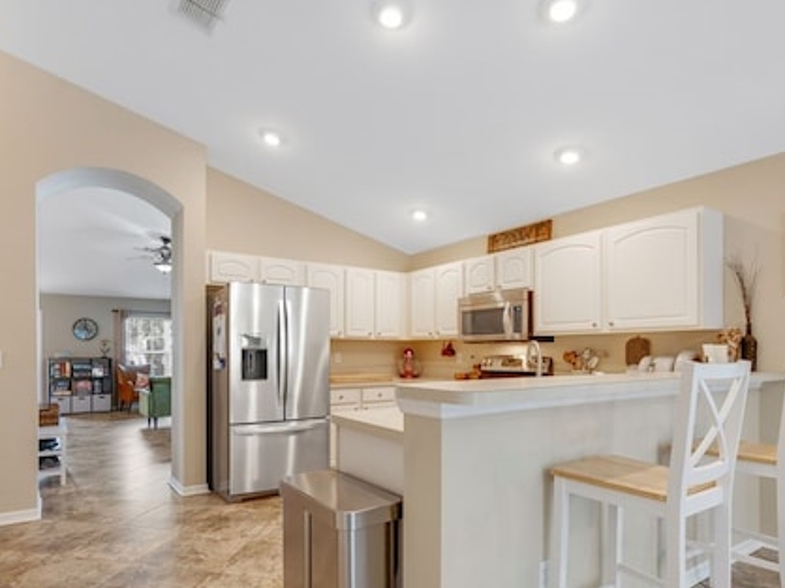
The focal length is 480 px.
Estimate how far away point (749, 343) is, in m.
3.087
